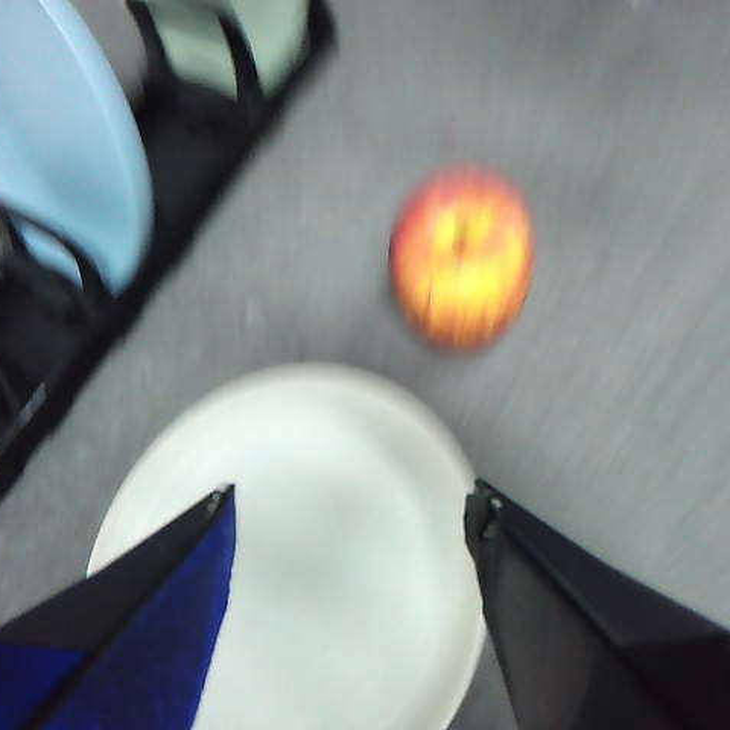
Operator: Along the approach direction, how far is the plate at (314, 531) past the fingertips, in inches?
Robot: 7.0 in
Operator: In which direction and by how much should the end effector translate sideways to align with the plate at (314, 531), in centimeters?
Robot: Left: 2.0 cm
